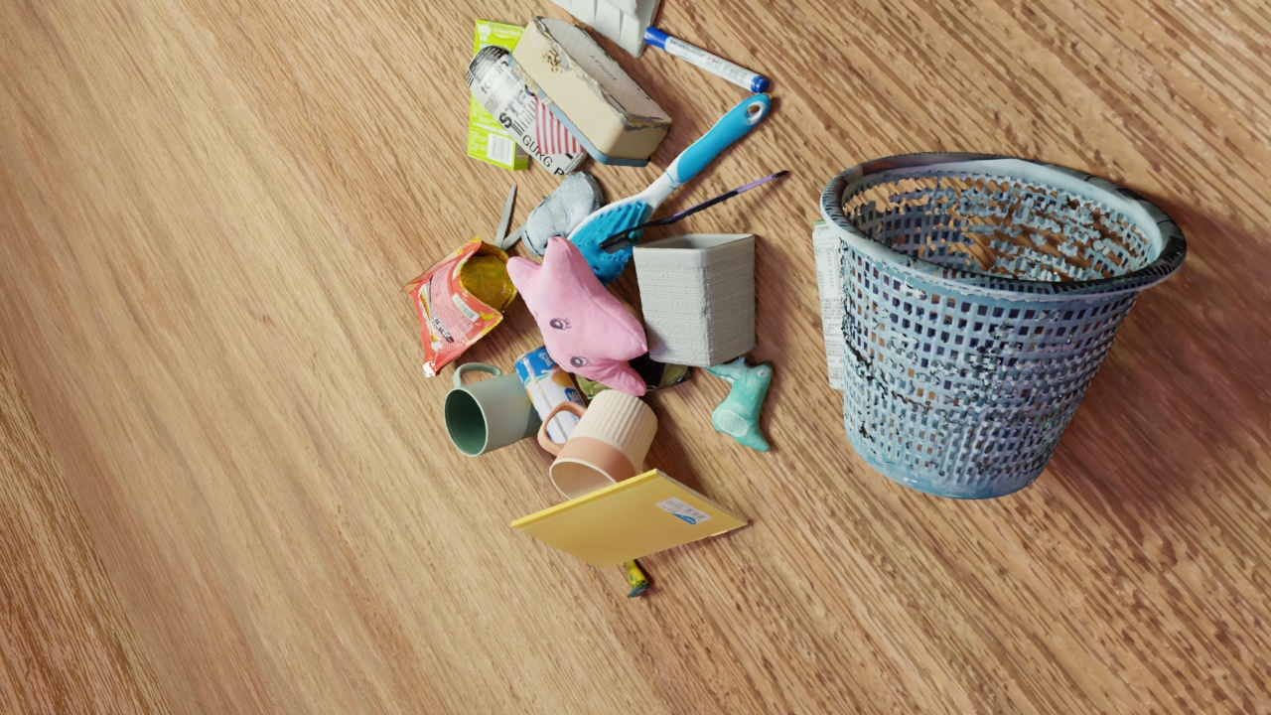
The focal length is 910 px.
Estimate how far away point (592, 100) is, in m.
0.877
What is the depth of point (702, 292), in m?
0.826
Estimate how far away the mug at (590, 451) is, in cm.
96.6
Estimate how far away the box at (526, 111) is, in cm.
98.1
